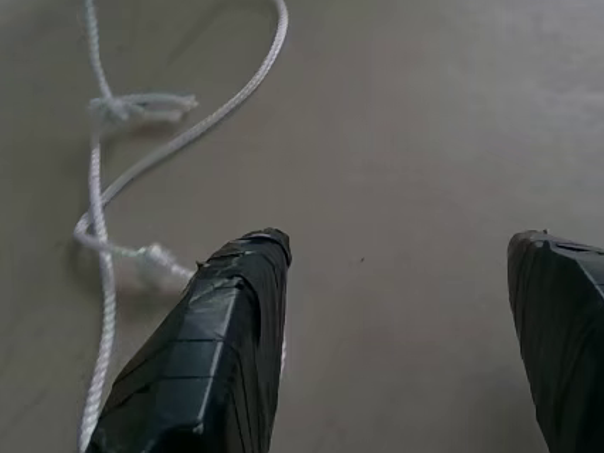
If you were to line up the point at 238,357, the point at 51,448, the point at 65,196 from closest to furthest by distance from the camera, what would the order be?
1. the point at 238,357
2. the point at 51,448
3. the point at 65,196

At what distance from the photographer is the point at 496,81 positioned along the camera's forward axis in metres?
0.158

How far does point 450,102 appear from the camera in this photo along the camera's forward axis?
0.157 meters

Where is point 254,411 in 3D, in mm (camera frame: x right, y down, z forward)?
(-6, 23, 72)

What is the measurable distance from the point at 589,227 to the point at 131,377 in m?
0.104

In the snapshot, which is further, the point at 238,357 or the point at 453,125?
the point at 453,125

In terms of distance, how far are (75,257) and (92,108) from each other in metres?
0.062

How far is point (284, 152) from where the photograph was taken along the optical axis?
0.523 feet

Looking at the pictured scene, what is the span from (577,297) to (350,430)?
0.051 meters

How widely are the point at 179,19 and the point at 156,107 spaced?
0.165 feet

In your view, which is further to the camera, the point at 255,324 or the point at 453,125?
the point at 453,125

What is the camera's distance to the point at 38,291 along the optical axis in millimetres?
146

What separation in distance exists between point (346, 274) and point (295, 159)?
1.67 inches

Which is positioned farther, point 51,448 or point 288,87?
point 288,87

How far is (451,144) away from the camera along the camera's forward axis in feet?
0.484

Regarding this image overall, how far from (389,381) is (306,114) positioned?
0.088 meters

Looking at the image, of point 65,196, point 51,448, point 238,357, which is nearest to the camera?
point 238,357

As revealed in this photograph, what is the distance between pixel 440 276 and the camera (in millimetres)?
123

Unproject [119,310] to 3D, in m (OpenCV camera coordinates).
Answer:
(-0.043, 0.020, 0.137)

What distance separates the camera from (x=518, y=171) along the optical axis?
0.138 m

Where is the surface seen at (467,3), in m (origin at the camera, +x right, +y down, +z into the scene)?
(0.056, -0.075, 0.180)

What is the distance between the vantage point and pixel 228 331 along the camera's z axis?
0.068m

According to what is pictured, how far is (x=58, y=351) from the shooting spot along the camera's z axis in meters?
0.133
